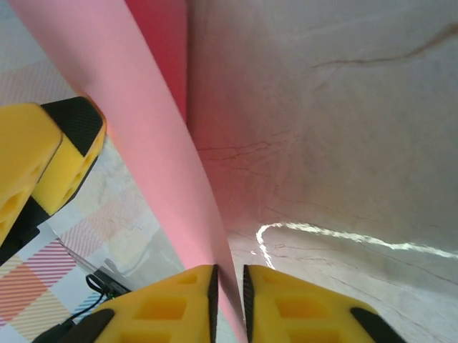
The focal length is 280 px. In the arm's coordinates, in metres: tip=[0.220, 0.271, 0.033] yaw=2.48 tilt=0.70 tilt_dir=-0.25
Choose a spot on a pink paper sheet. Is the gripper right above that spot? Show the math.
Pink paper sheet: pixel (91, 38)
Going straight down, the gripper lands at: (231, 276)
Offset right in the picture ≈ -0.080 m
Offset up in the picture ≈ 0.057 m
Picture right, in the arm's axes = (cos(yaw), sin(yaw)) = (cos(2.48), sin(2.48)) = (-0.789, 0.614)
Picture up, in the arm's axes = (-sin(yaw), cos(yaw)) = (-0.614, -0.789)
Move = offset right * picture right + offset up * picture up = -0.080 * (-0.789, 0.614) + 0.057 * (-0.614, -0.789) = (0.028, -0.094) m
New position = tip + move = (0.220, 0.271) + (0.028, -0.094) = (0.248, 0.177) m
Distance to move = sqrt(0.028^2 + (-0.094)^2) = 0.098 m
Lined up (within 0.02 m)? 0.098 >= 0.02, so no
